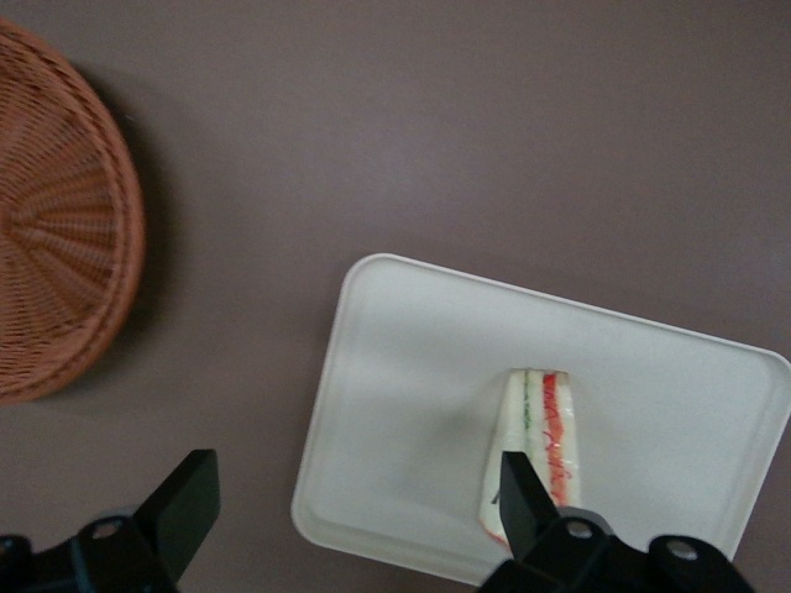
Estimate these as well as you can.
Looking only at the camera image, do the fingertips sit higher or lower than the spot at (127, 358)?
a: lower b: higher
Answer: a
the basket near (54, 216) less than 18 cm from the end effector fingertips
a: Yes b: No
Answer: b
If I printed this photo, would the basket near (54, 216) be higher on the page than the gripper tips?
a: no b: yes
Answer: b
